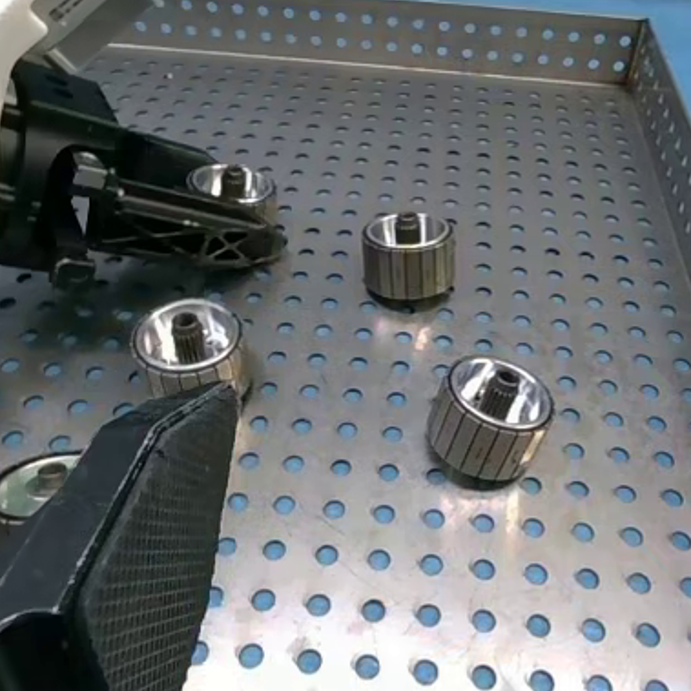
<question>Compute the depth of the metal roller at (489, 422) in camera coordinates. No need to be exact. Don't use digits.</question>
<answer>twenty-one centimetres</answer>
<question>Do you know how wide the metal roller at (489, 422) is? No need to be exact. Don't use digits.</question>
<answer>three centimetres</answer>
